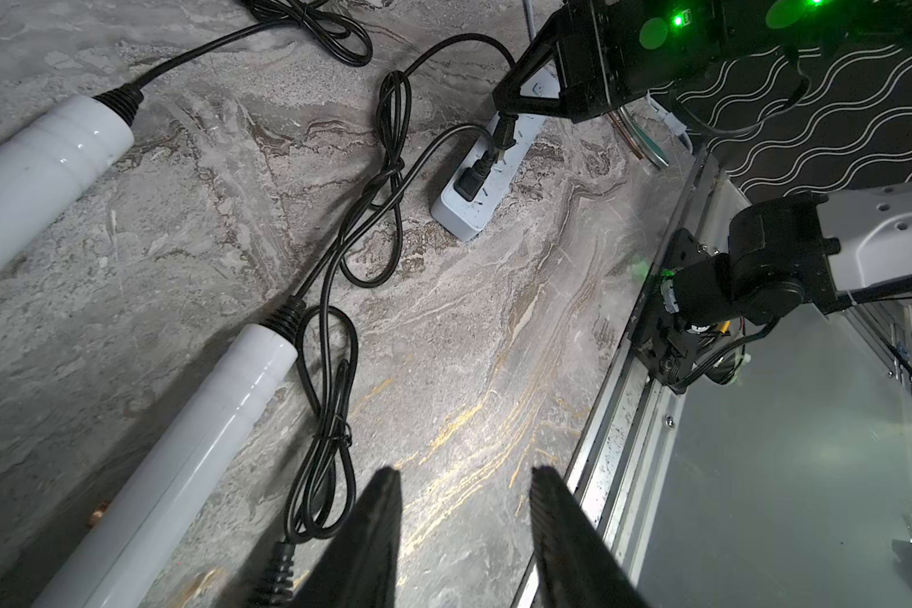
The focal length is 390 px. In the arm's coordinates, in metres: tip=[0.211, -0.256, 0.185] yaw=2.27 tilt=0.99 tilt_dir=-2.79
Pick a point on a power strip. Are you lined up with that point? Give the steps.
Power strip: at (460, 214)
Spot straight below the gripper: (338, 476)
Error right in the picture: about 0.067 m
Error up in the picture: about 0.175 m
Picture right, in the arm's axes = (cos(yaw), sin(yaw)) = (cos(2.27), sin(2.27)) = (-0.644, 0.765)
Picture up, in the arm's axes = (-sin(yaw), cos(yaw)) = (-0.765, -0.644)
Move = error right * picture right + error up * picture up = 0.067 * (-0.644, 0.765) + 0.175 * (-0.765, -0.644) = (-0.177, -0.061) m
Target = tip + move = (0.211, -0.256) + (-0.177, -0.061) = (0.034, -0.317) m
Length of the move = sqrt((-0.177)^2 + (-0.061)^2) = 0.187 m
Lined up (within 0.02 m)? 0.187 >= 0.02, so no
